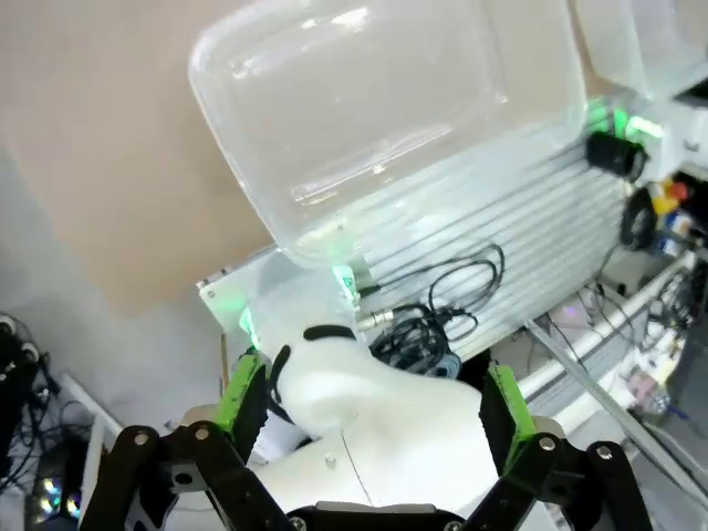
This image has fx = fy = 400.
[INFO] estimated 3D distance, the basket at (377, 110) to point (49, 379): 166 cm
[INFO] the basket at (377, 110) depth from viewpoint: 38 cm
[INFO] depth difference (point (105, 361) farther than point (168, 208)): 98 cm
[INFO] straight-line distance point (168, 208) to point (241, 110): 12 cm
